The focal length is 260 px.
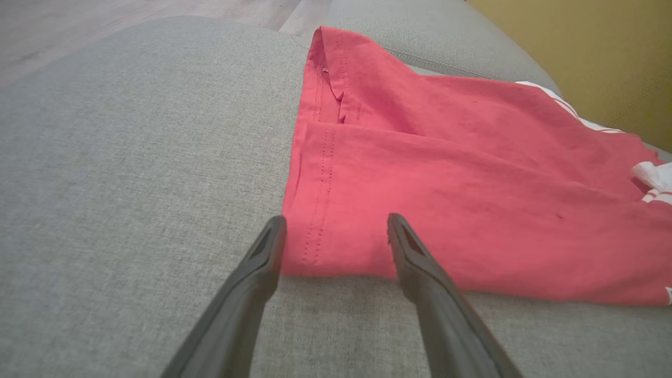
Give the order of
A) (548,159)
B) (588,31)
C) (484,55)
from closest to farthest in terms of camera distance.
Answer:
1. (548,159)
2. (484,55)
3. (588,31)

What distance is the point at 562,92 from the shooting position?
1.993 feet

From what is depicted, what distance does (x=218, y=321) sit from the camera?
61 millimetres

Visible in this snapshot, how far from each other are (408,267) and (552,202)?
0.462ft

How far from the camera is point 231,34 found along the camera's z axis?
280 millimetres

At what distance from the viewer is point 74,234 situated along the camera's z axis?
0.11 m

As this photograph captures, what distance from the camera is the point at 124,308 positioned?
0.319ft

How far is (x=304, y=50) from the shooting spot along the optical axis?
28.6 centimetres

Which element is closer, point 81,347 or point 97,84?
point 81,347

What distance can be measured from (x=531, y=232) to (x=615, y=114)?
2.030 ft

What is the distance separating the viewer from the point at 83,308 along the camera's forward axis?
0.310 ft

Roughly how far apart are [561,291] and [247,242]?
163 millimetres

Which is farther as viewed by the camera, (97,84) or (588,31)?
(588,31)

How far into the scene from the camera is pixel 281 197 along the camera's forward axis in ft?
0.46

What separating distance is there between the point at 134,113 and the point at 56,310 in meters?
0.12

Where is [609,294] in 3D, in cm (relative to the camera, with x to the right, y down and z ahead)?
(15.6, 5.4, 13.7)

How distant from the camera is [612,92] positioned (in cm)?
49.7

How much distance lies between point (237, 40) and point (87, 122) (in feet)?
0.58

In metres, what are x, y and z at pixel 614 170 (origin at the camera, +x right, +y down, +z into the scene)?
(0.235, -0.025, 0.204)

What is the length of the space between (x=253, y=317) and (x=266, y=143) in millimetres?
119

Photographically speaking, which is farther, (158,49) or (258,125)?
(158,49)

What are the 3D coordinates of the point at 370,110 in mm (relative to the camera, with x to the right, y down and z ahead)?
(28, -70, 199)

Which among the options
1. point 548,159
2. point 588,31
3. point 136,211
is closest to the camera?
point 136,211
